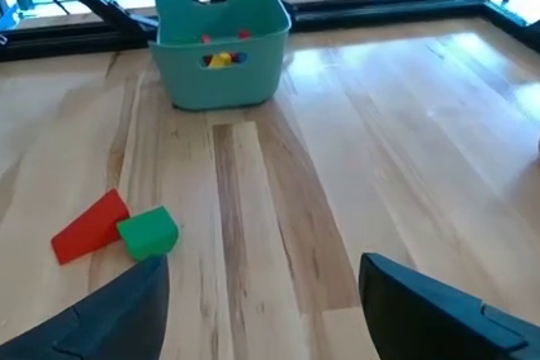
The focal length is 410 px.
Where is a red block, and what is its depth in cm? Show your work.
Pixel: (88, 235)
Edge pixels: (59, 261), (124, 205)
Size in pixels = sqrt((124 - 59)^2 + (261 - 205)^2) = 86 px
Real size ≈ 6.4 cm
Depth = focal length * real size / size in pixels = 410 * 6.4 / 86 = 30.5 cm
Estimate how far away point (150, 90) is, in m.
0.496
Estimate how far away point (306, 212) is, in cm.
33.2
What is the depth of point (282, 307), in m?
0.270
